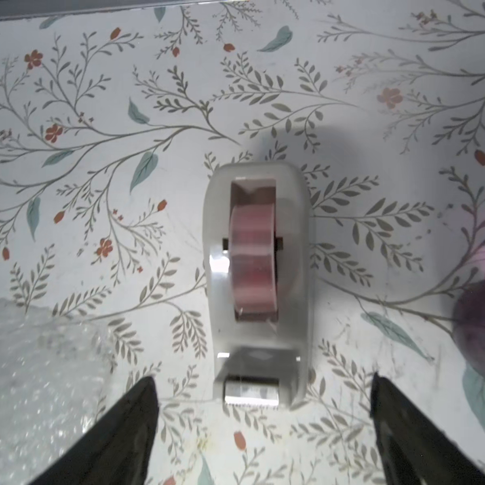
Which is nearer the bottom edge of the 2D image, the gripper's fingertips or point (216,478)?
point (216,478)
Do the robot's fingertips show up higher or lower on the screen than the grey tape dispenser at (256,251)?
lower
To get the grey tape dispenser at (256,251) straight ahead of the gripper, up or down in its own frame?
up
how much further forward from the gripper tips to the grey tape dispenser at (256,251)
4.4 cm
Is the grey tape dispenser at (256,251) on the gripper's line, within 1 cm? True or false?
false
